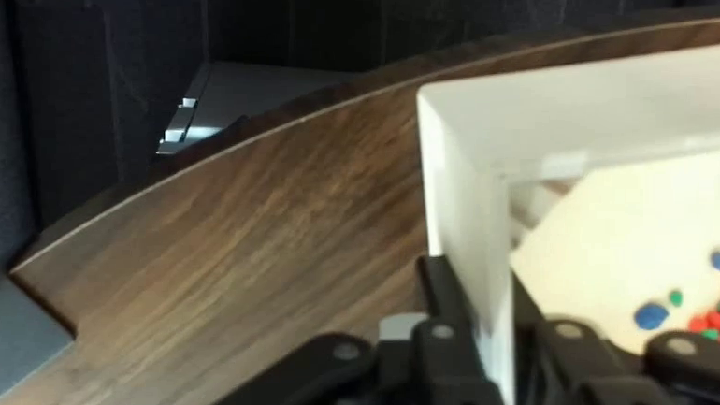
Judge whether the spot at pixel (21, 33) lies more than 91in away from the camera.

No.

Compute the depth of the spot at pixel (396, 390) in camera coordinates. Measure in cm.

12.1cm.

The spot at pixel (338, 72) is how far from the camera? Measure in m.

1.239m.

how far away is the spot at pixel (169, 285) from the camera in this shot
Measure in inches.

7.9in.

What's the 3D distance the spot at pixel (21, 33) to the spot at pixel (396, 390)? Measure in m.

1.235m.

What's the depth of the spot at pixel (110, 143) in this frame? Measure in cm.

124.7cm.

